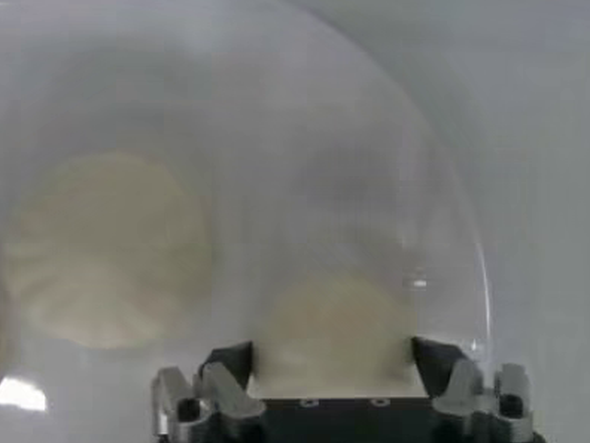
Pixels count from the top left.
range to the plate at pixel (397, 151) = 23 cm
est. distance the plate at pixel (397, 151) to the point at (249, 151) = 7 cm
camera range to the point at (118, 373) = 21 cm
